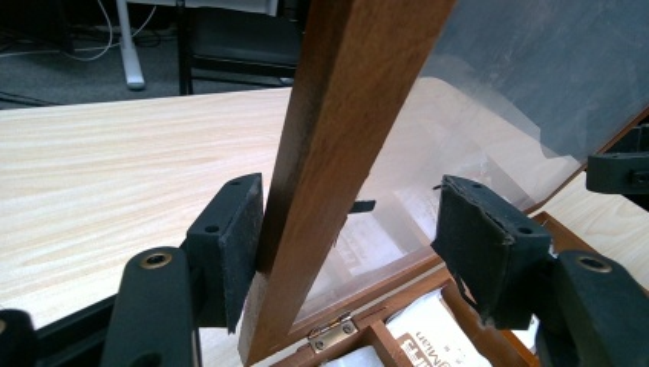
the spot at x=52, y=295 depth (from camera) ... 18.6 centimeters
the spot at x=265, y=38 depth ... 109.3 centimeters
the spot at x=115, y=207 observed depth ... 24.0 centimeters
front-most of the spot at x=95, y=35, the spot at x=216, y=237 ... the spot at x=216, y=237
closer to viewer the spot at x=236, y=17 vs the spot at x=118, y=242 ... the spot at x=118, y=242
